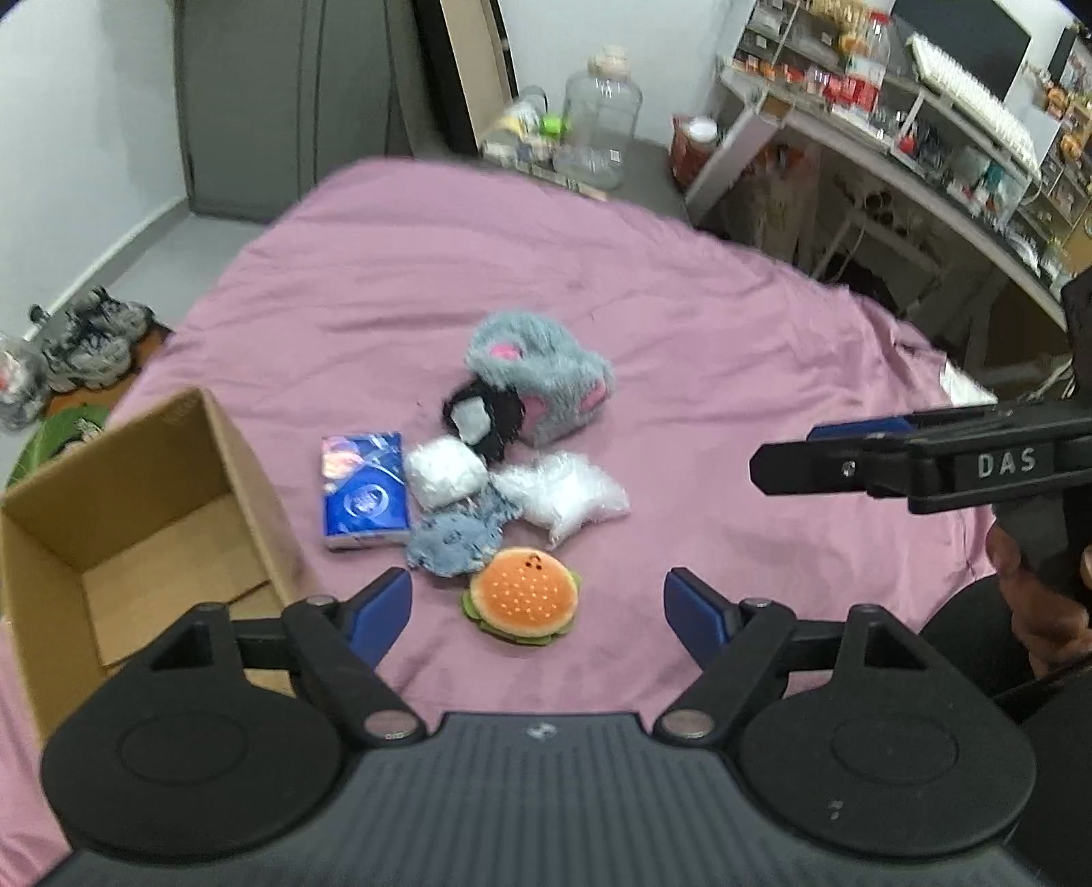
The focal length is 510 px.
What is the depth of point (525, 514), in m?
0.302
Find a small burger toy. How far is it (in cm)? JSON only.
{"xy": [521, 598], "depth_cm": 26.3}
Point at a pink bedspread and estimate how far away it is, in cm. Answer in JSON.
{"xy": [339, 325], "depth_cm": 38.6}
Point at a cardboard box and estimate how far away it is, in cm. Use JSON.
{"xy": [157, 518], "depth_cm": 24.9}
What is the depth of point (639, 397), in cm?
39.7
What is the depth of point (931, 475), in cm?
10.6
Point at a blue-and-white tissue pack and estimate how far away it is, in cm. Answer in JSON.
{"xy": [366, 510], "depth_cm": 28.3}
